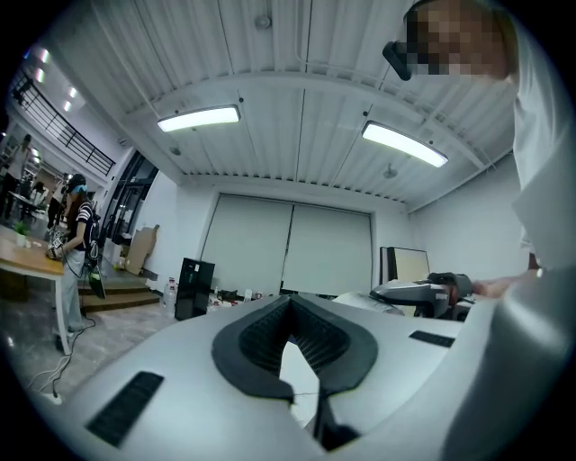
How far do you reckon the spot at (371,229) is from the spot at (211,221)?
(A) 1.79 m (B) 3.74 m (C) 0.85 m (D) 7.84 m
(B) 3.74 m
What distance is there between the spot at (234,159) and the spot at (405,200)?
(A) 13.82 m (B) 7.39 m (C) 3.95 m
(C) 3.95 m
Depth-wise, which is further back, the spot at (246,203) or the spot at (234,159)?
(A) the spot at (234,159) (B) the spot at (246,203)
(B) the spot at (246,203)
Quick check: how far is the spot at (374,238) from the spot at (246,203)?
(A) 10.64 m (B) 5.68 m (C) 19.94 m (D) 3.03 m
(D) 3.03 m
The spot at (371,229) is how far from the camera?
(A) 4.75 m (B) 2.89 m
(B) 2.89 m
